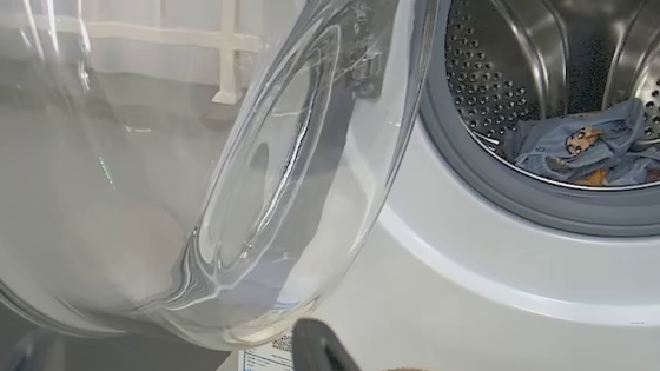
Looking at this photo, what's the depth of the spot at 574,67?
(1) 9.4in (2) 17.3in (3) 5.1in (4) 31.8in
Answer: 4
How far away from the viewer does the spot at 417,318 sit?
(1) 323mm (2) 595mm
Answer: 2
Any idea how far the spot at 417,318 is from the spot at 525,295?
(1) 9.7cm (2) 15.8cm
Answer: 1
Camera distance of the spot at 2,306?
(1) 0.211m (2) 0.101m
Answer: 1
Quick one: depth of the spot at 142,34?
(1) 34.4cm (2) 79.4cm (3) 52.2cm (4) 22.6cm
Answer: 4
